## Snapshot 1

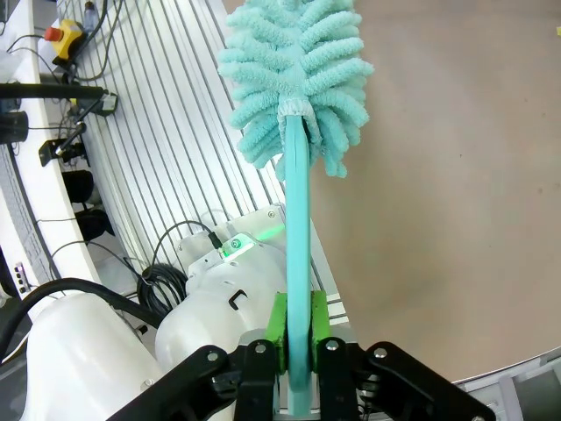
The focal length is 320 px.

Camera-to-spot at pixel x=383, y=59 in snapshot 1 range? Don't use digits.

twenty-nine centimetres

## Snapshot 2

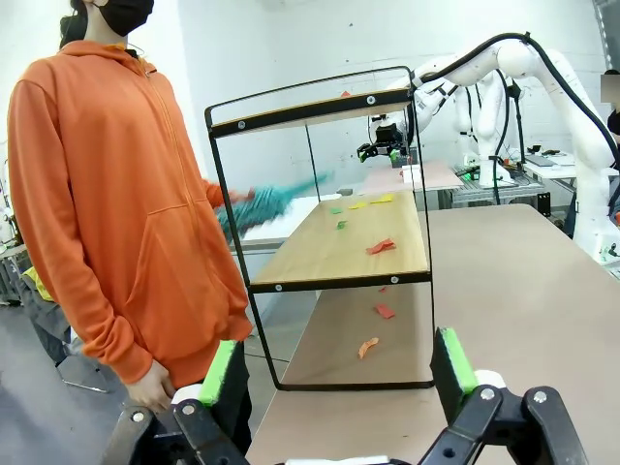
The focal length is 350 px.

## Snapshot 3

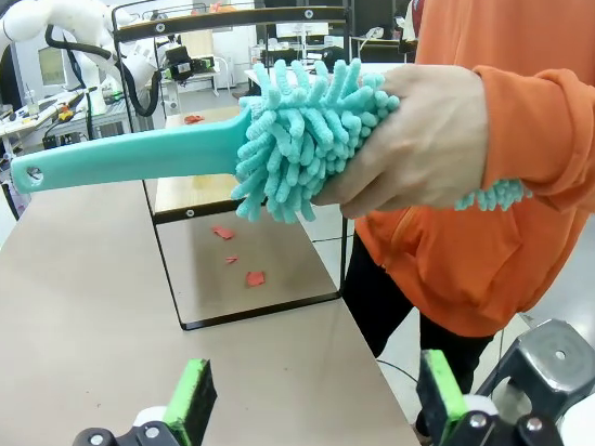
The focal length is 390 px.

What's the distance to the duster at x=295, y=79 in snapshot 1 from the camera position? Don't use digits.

twelve centimetres

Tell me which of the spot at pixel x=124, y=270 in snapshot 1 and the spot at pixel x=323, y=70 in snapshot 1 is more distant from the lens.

the spot at pixel x=124, y=270 in snapshot 1

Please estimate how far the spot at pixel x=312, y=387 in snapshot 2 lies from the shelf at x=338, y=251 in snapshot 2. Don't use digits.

eighteen centimetres

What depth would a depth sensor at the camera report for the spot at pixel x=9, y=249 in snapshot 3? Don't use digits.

sixty-three centimetres

